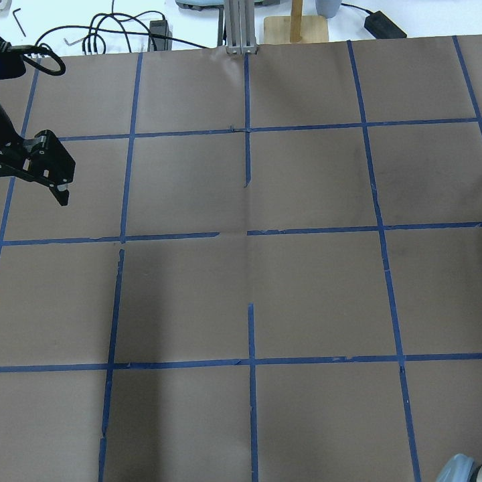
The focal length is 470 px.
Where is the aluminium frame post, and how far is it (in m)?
(239, 15), 0.972 m
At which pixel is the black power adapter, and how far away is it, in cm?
(381, 27), 115.7 cm
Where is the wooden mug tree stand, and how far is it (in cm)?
(296, 27), 114.2 cm
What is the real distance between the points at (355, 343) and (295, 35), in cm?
76.7
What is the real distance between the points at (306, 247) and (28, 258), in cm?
52.4
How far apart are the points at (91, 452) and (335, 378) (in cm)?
40.8
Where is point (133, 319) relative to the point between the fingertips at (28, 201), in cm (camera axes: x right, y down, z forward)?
7.0, 18.7, 25.7
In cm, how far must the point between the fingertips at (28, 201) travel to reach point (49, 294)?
33.5
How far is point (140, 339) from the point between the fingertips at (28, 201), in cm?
33.6
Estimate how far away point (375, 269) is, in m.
0.840
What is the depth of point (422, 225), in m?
0.869
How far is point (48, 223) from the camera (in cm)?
91.3
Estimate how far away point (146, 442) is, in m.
0.743
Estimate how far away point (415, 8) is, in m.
1.207
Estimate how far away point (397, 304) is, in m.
0.812
